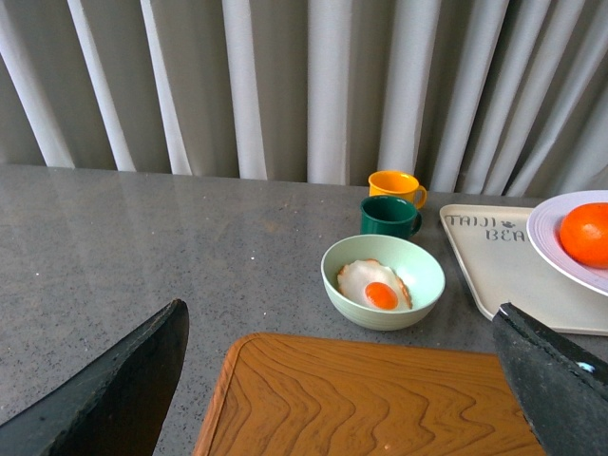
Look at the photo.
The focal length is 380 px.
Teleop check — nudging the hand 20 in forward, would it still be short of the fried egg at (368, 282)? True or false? False
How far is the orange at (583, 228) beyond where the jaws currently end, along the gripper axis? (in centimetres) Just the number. 28
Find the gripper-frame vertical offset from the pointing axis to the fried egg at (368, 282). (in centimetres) down: 19
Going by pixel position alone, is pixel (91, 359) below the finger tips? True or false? True
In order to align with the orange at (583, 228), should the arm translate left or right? right
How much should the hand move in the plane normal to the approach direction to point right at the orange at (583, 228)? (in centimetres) right: 30, then down: 13
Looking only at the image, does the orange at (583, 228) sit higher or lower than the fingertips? Higher
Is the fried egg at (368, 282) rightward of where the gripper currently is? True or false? True
